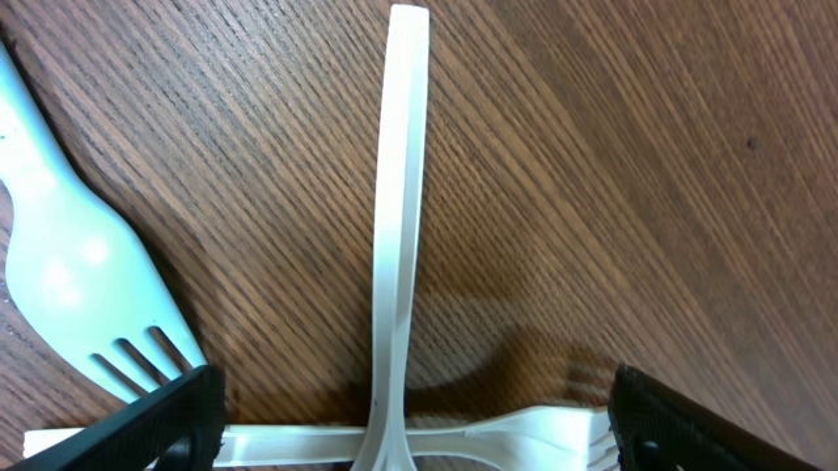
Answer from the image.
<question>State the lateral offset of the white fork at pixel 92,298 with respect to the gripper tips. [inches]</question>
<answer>2.6 in left</answer>
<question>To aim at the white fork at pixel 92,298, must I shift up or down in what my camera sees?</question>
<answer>Up</answer>
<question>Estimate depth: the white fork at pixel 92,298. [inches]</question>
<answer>3.4 in</answer>
